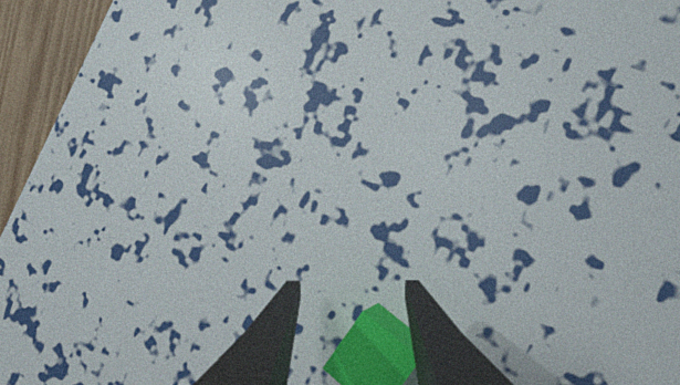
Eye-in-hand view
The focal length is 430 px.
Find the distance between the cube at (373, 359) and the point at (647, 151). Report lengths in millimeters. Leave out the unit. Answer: 126
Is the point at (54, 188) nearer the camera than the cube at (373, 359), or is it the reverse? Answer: cube at (373, 359)
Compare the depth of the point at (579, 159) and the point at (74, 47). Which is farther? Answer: point at (74, 47)
